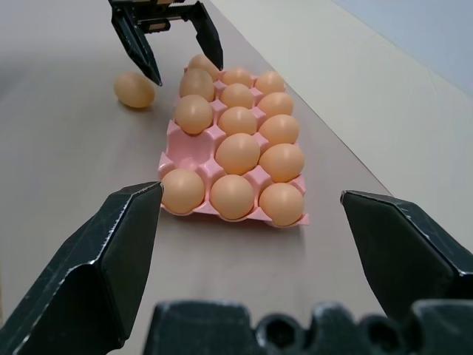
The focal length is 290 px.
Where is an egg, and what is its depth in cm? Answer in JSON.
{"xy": [283, 160], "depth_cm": 27.3}
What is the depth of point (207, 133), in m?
0.287
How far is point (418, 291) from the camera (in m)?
0.066
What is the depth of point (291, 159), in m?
0.274
